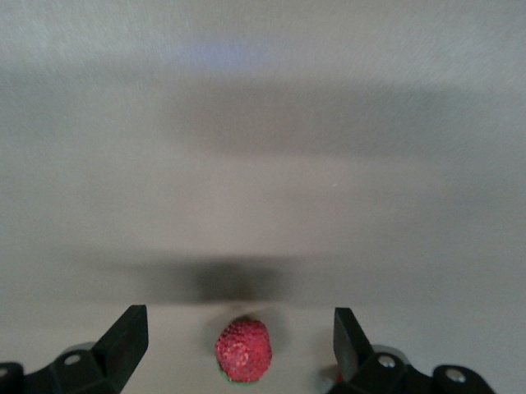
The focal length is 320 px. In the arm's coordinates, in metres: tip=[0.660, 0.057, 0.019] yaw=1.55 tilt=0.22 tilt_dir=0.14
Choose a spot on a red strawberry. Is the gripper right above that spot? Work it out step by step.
Red strawberry: pixel (243, 352)
Spot straight below the gripper: (244, 291)
Offset right in the image ≈ -0.002 m
Offset up in the image ≈ -0.021 m
Image right, in the arm's axes = (cos(yaw), sin(yaw)) = (cos(1.55), sin(1.55)) = (0.021, 1.000)
Image up, in the arm's axes = (-sin(yaw), cos(yaw)) = (-1.000, 0.021)
Move = offset right × image right + offset up × image up = -0.002 × (0.021, 1.000) + (-0.021) × (-1.000, 0.021) = (0.021, -0.002) m
New position = tip + move = (0.660, 0.057) + (0.021, -0.002) = (0.681, 0.055) m
Distance to move = √(0.021² + (-0.002)²) = 0.021 m
Lined up (within 0.02 m)? 0.021 ≥ 0.02, so no
